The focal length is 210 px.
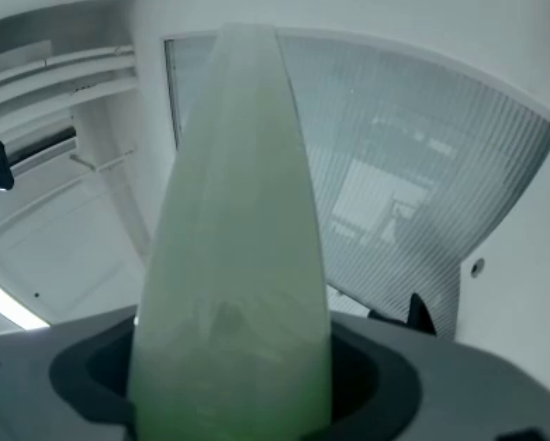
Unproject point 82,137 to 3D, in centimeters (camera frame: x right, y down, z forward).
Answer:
(-182.4, -77.9, 140.4)

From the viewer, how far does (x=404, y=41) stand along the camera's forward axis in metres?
0.442

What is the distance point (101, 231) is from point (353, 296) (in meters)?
2.721

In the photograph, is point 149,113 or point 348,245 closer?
point 348,245

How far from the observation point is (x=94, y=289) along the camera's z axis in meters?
2.259

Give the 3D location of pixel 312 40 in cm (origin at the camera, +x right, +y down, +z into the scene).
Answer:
(15.2, -58.6, 56.5)

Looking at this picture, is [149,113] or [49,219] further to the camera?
[49,219]

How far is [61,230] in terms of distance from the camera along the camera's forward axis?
5.203 ft

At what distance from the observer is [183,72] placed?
90.1 cm

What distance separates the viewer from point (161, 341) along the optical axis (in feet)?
0.221

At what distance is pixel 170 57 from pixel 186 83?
0.636ft

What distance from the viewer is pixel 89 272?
2103 mm

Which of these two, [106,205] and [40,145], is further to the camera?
[106,205]

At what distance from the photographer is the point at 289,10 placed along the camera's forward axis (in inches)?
20.41

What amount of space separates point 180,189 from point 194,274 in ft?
0.130

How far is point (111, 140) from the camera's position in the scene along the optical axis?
5.543 feet

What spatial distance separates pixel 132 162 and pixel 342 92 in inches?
80.57

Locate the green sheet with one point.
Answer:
[231,303]
